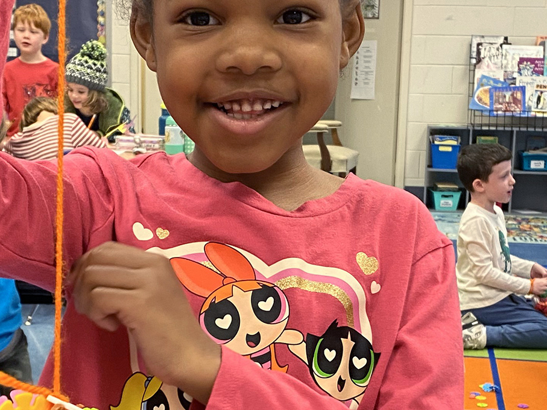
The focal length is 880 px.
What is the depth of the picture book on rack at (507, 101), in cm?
705.9
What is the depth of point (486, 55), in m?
7.098
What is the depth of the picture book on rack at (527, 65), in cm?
704.3
